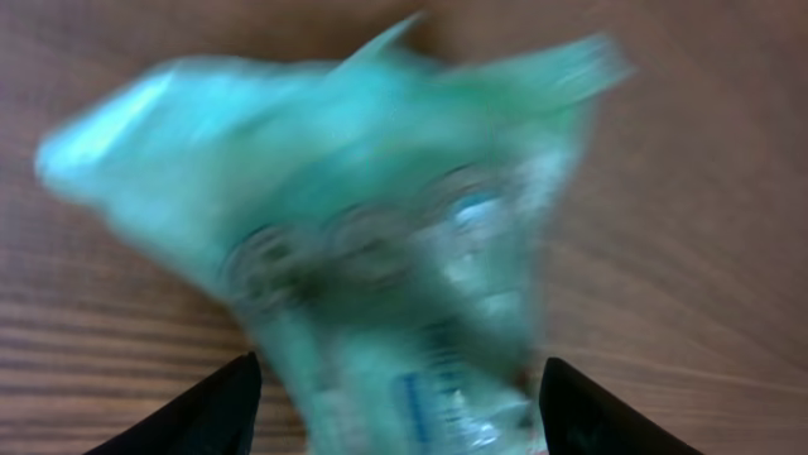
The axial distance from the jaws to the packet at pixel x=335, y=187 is 1.1 cm.
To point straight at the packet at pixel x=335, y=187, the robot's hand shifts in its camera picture up.
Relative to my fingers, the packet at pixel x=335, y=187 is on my left.
